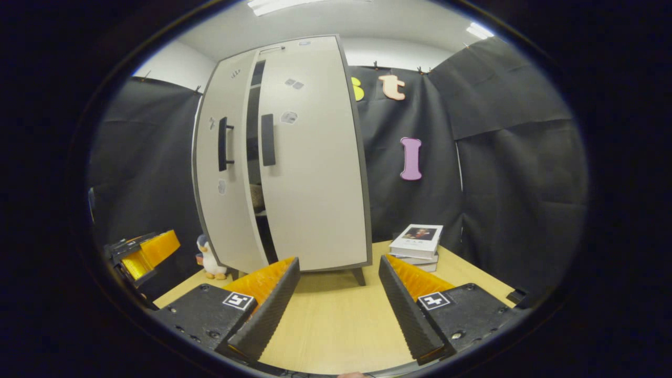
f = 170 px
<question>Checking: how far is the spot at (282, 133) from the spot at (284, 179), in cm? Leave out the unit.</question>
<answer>13.1</answer>
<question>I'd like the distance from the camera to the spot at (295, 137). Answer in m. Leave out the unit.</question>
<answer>0.379</answer>
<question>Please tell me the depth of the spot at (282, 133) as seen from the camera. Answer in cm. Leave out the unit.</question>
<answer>37.1</answer>
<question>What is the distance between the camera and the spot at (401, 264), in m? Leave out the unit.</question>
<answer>0.122</answer>
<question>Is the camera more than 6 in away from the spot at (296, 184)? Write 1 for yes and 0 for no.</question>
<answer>1</answer>
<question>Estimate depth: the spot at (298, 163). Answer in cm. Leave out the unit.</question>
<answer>38.9</answer>
